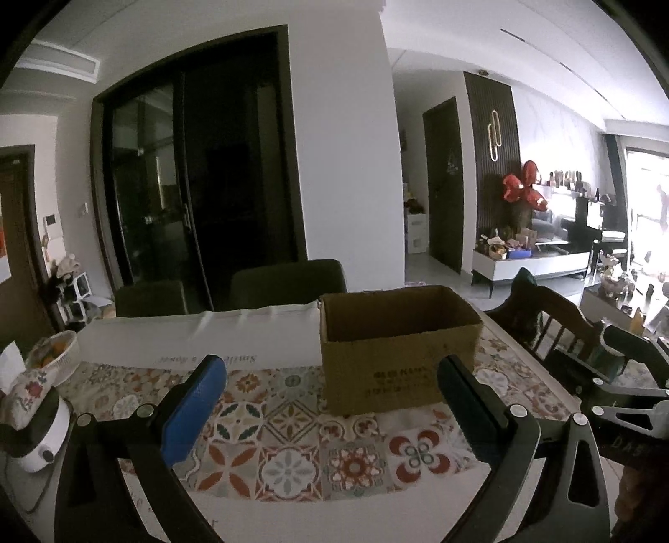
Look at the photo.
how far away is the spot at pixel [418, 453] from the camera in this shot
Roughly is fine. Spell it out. twenty-eight centimetres
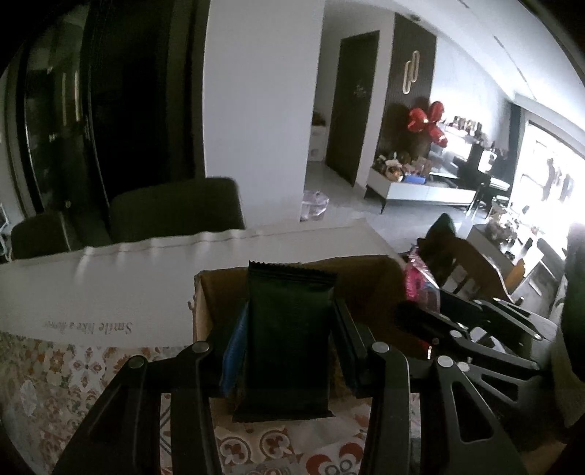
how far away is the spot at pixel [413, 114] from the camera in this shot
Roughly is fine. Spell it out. one hundred eighty-three centimetres
